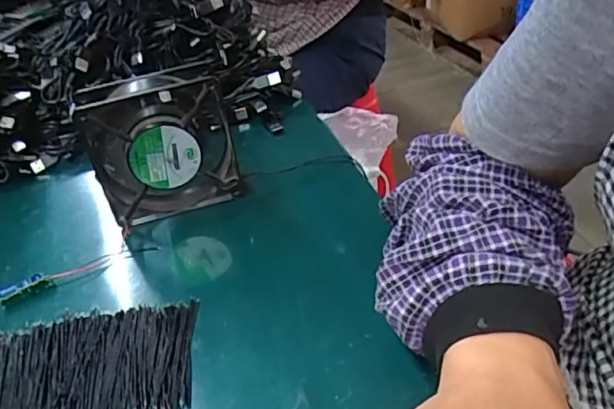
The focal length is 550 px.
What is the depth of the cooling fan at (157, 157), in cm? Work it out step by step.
Edges: (90, 164), (228, 121)
Real size ~ 12.9 cm
Size in the image = sqrt((228 - 90)**2 + (164 - 121)**2) = 145 px
Depth = focal length * real size / size in the image = 550 * 12.9 / 145 = 48.9 cm
